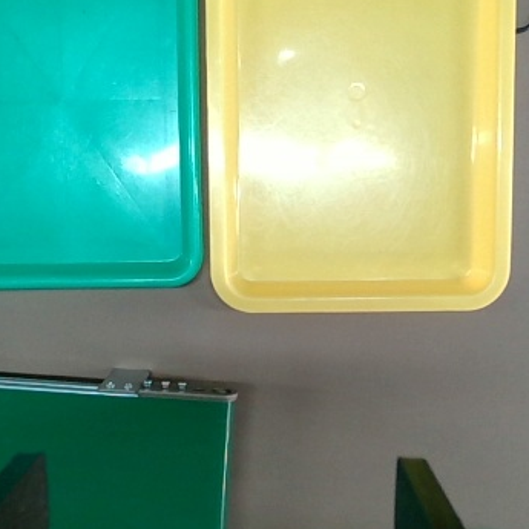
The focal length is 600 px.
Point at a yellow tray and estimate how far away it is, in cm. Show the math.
Position in the image: (362, 37)
Edge pixels: (209, 116), (511, 116)
Size in the image = 511 - 209 = 302 px
Physical size ≈ 26.3 cm
Depth = focal length * physical size / size in the image = 600 * 26.3 / 302 = 52.3 cm
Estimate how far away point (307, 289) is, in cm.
54.0
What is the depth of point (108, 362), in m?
0.56
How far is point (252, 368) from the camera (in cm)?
55.8
